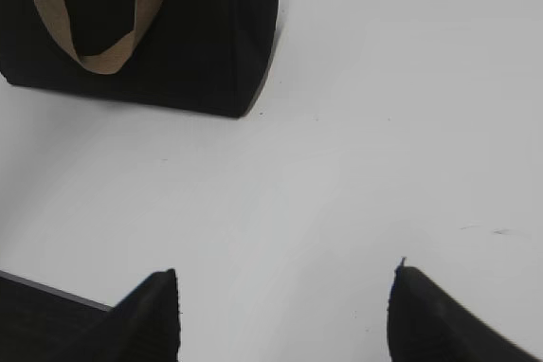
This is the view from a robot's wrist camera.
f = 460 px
In the camera picture, the vertical way to aim at the bag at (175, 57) is up.
To reach the bag, the hand has to go left.
Moving straight along its axis, the tool tip reaches the level of the bag after 326mm.
